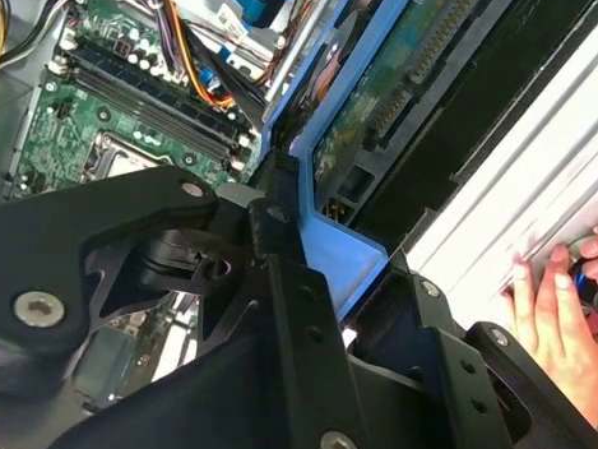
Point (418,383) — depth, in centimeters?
Approx. 9.8 centimeters
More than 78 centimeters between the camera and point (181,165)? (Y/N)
N
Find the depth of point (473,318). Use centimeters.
Approx. 51.4 centimeters
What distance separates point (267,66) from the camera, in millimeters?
Approx. 333 millimeters
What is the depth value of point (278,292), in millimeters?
Approx. 89 millimeters
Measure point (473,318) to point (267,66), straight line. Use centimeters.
Approx. 33.4 centimeters
